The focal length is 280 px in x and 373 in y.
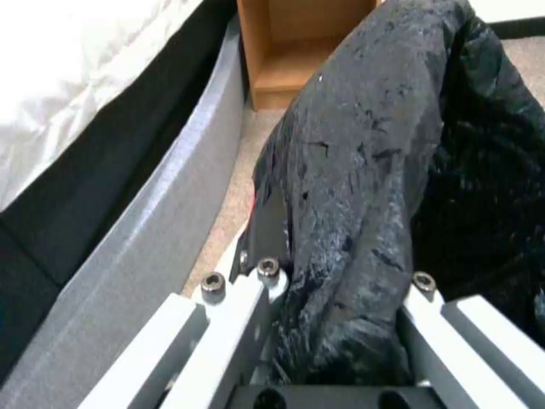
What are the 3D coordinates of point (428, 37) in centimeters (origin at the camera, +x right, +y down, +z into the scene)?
(6.5, -5.2, 11.4)

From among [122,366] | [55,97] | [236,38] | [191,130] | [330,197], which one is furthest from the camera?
[236,38]

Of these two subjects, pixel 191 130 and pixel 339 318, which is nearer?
pixel 339 318

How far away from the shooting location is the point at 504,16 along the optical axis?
955mm

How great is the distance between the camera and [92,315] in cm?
40.2

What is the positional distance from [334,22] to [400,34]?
1046 millimetres

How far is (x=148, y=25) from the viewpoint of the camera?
1.539 feet

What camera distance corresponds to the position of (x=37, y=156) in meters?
0.314

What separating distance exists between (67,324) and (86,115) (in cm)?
21.7

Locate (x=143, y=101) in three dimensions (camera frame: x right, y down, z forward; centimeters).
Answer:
(-23.5, -14.0, 50.2)

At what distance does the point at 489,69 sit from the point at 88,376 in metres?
0.532

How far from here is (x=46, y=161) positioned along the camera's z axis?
33.0cm

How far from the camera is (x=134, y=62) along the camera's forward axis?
455mm

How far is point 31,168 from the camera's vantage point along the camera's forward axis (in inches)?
12.18

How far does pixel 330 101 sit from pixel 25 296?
1.371ft

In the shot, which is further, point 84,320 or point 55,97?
point 84,320

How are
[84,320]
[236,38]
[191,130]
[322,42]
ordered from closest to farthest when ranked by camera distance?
[84,320], [191,130], [236,38], [322,42]

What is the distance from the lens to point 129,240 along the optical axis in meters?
0.451

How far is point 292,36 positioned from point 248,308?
1151 mm

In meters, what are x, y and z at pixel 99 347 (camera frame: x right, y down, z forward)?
(-0.265, 0.166, 0.419)

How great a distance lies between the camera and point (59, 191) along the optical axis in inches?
14.43
